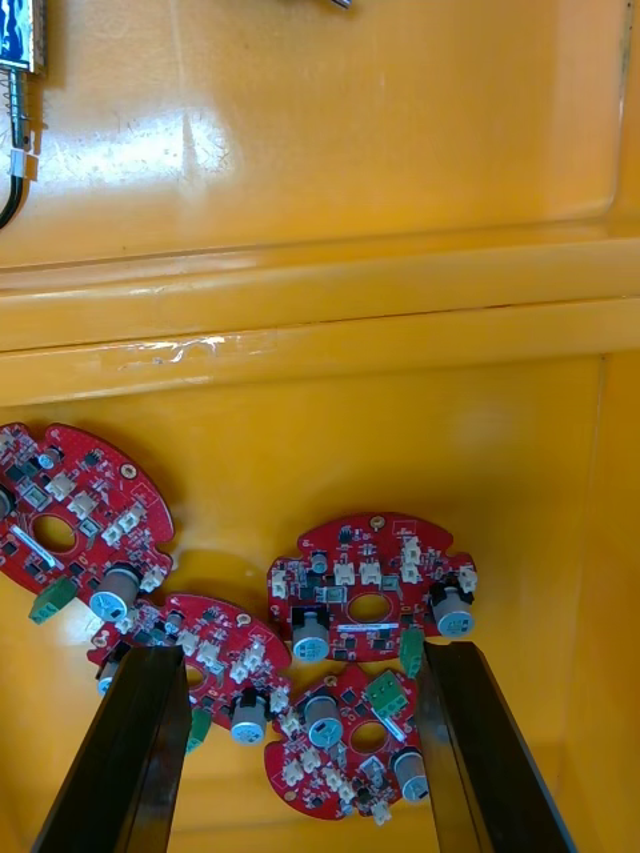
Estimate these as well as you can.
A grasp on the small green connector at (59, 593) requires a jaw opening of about 11 mm.
